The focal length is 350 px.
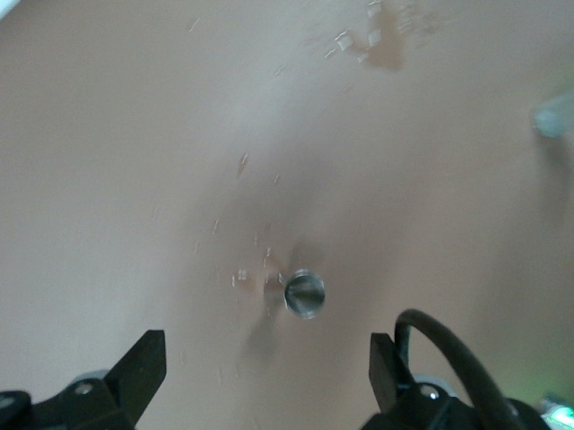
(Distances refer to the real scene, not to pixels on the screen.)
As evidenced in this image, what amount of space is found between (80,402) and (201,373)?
38.0 cm

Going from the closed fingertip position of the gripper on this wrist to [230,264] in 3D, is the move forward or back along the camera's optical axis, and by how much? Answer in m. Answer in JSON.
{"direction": "forward", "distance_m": 0.310}

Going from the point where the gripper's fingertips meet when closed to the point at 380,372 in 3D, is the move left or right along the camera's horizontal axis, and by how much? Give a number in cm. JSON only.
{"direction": "right", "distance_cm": 4.5}

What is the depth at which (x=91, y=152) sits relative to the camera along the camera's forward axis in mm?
441

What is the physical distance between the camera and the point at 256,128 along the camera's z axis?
1.680 ft

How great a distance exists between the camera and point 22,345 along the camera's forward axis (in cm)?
39.3

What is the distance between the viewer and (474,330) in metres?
0.578

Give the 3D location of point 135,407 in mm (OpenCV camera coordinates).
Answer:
(-57, 70, 128)

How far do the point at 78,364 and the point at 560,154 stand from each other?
2.951 feet

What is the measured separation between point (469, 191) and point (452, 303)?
0.200 metres

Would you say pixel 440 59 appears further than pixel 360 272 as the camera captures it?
Yes

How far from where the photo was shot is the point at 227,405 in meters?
0.449

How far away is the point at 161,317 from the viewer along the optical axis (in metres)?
0.440

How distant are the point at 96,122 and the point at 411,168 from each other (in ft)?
1.567

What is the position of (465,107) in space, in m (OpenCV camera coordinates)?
(0.325, -0.206, 0.640)

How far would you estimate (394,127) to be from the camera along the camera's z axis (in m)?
0.586

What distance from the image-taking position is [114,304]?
42.6 cm

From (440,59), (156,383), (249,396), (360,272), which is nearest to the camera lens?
(156,383)

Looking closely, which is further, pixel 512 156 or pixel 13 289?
pixel 512 156

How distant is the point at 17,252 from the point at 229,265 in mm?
248

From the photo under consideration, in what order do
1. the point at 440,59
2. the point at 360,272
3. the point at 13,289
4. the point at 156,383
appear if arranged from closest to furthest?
1. the point at 156,383
2. the point at 13,289
3. the point at 360,272
4. the point at 440,59

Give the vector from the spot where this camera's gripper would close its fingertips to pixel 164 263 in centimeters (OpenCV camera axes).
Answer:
(-15.2, -0.4, 28.5)

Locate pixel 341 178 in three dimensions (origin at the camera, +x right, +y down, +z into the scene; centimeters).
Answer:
(8.0, -6.3, 54.3)

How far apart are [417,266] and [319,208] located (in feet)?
0.624

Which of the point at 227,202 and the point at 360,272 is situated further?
the point at 360,272

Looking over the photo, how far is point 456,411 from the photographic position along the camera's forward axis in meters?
0.102

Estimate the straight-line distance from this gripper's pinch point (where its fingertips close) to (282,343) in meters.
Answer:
0.335
